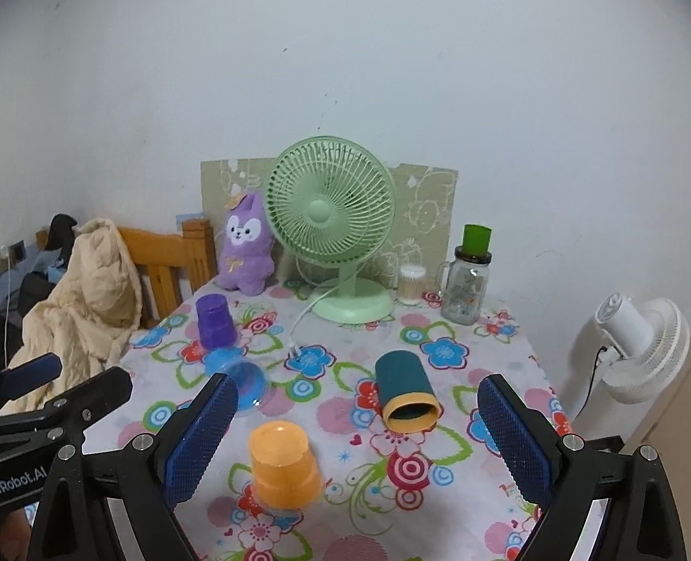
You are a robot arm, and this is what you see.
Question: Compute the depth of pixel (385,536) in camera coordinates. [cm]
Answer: Looks like 21.1 cm.

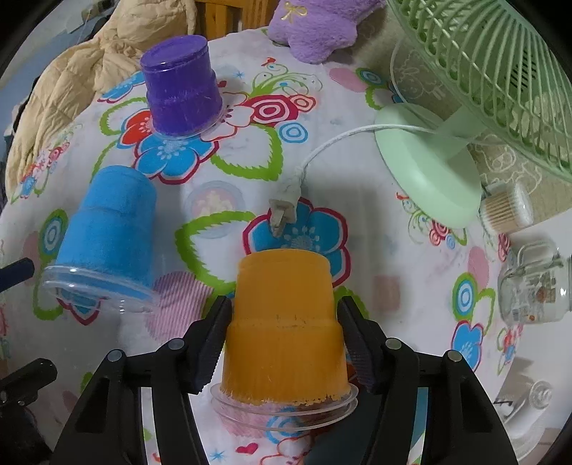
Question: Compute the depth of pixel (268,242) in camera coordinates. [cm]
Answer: Looks like 15.5 cm.

